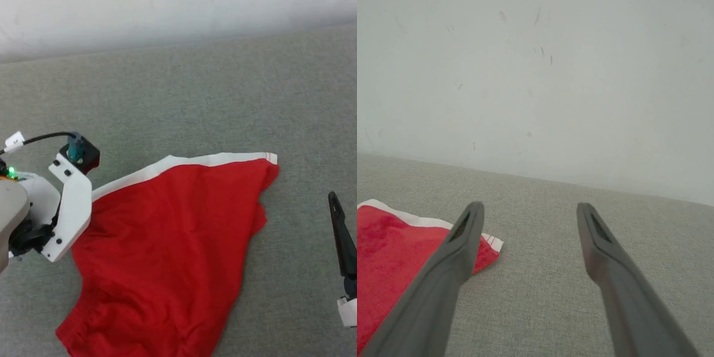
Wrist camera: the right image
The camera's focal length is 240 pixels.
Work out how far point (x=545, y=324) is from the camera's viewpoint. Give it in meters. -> About 0.203 m.
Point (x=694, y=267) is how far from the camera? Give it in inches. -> About 11.3 in.
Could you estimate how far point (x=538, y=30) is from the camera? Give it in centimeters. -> About 41.7 cm.
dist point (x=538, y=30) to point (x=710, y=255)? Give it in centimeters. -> About 42.9 cm.
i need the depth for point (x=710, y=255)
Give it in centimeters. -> About 30.9 cm.
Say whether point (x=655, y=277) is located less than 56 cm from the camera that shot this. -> Yes.
